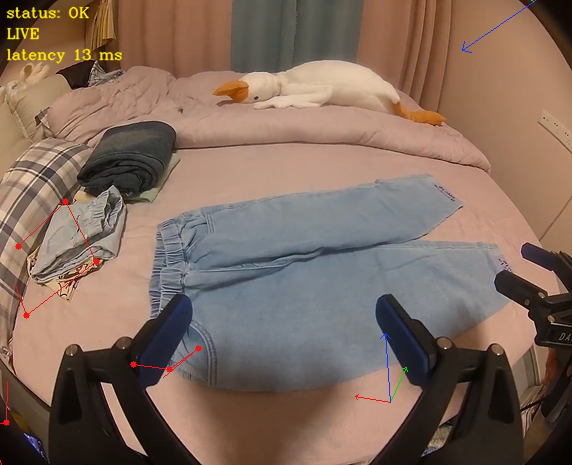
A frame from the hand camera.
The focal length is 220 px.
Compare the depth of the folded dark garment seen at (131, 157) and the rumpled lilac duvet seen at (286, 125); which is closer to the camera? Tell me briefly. Closer: the folded dark garment
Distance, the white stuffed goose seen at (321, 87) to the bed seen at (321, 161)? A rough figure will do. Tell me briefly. About 13 inches apart.
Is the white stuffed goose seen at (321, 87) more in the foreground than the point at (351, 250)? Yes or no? no
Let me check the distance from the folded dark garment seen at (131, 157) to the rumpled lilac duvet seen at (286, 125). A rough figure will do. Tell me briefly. Around 15 inches, point to point.
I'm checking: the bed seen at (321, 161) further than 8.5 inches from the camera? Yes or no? yes
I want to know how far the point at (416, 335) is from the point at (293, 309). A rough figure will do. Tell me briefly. Somewhere around 8 inches.
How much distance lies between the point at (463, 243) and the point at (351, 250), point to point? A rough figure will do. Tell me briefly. They're about 10 inches apart.
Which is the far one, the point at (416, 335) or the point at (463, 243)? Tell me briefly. The point at (463, 243) sits farther back.
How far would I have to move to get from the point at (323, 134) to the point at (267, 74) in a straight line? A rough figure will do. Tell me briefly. Just about 15 inches.
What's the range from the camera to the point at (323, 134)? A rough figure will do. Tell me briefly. The camera is 21 inches from the point at (323, 134).
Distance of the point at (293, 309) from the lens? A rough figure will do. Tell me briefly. I'd estimate 10 inches.
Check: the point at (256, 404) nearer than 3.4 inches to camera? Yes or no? no
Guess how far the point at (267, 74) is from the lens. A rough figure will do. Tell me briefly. It's about 25 inches away.
